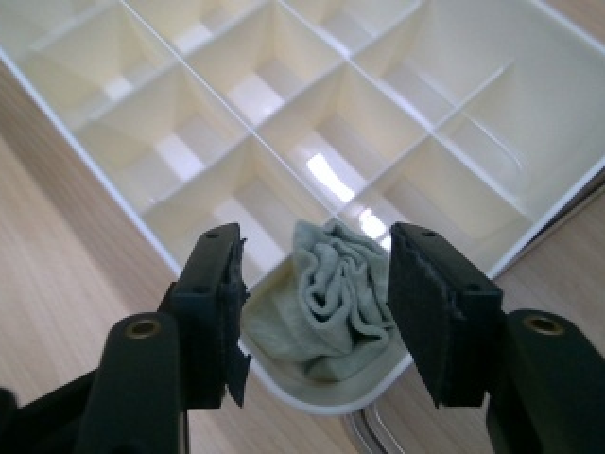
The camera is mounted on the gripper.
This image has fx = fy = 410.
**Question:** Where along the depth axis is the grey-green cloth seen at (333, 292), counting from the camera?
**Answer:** Depth: 16.5 cm.

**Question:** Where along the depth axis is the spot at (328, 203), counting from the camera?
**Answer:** Depth: 23.4 cm.

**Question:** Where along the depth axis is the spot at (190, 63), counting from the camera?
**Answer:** Depth: 21.7 cm.

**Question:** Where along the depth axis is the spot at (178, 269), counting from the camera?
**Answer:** Depth: 14.5 cm.

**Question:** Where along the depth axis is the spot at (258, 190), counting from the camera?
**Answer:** Depth: 23.6 cm.

